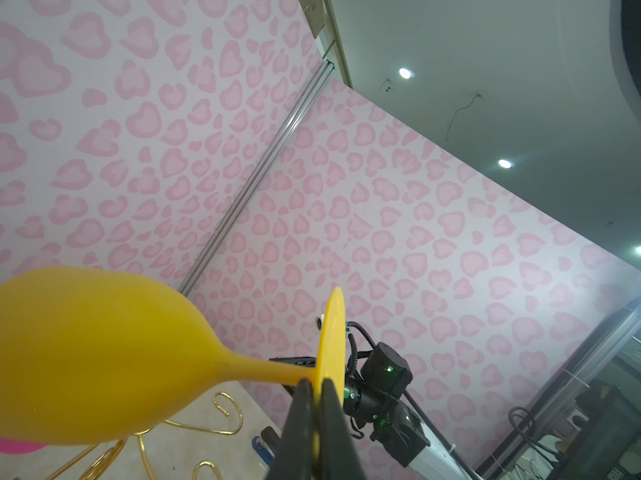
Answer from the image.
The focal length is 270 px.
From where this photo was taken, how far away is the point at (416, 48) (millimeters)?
2215 millimeters

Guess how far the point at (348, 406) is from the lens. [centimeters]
44.6 centimeters

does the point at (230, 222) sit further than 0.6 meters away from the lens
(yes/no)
Yes

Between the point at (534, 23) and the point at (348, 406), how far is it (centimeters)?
208.5 centimeters

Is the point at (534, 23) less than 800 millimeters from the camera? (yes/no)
No

